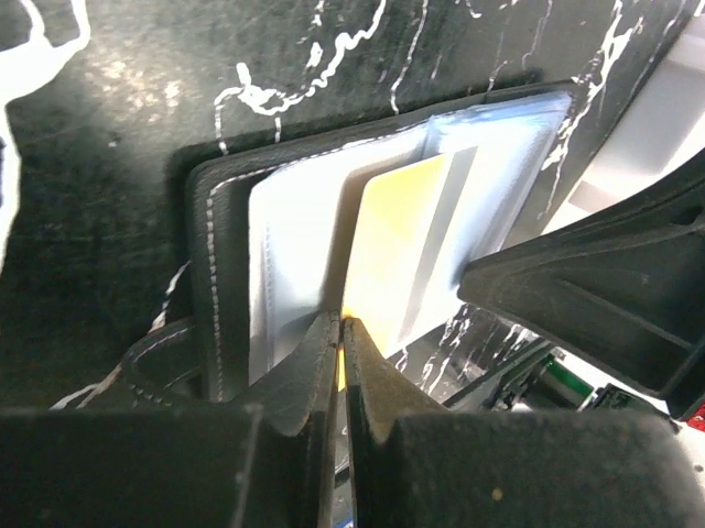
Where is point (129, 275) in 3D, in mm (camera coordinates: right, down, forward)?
(-46, 2, 97)

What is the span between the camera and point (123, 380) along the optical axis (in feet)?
0.369

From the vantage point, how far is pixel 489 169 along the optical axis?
16.3 centimetres

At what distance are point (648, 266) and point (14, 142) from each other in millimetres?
175

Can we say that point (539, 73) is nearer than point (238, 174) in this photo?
No

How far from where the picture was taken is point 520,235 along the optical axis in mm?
259

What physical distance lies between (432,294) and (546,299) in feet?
0.140

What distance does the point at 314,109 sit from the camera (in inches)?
4.25

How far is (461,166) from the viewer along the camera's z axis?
149 mm

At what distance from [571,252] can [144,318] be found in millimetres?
137

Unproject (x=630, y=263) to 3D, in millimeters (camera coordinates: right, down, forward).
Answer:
(94, 0, 161)

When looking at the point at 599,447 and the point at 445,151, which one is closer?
the point at 599,447

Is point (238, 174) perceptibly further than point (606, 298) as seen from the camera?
No

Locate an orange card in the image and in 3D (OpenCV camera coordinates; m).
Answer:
(401, 248), at (0.016, -0.005, 0.152)

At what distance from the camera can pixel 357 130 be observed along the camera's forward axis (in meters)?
0.117

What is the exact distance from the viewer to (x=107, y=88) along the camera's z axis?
0.247 feet

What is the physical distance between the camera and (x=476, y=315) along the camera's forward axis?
0.938 ft

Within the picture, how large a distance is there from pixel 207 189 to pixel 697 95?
273 millimetres
